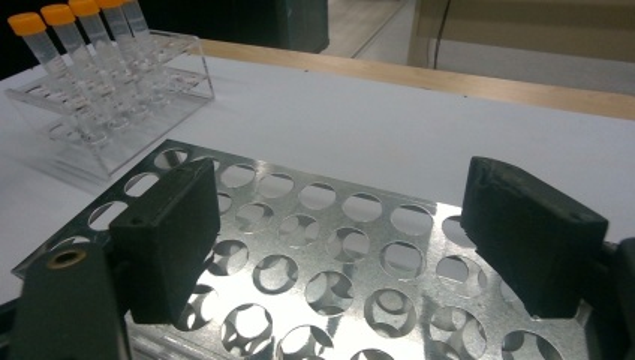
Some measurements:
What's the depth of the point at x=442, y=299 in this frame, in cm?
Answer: It's about 12.1 centimetres away.
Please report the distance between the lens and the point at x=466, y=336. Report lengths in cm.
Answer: 11.1 centimetres, roughly.
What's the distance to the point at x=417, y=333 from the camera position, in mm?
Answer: Roughly 112 millimetres.
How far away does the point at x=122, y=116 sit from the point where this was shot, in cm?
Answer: I'd estimate 31.1 centimetres.
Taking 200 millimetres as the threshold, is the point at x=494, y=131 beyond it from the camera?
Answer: Yes.
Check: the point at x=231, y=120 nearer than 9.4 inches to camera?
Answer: No.
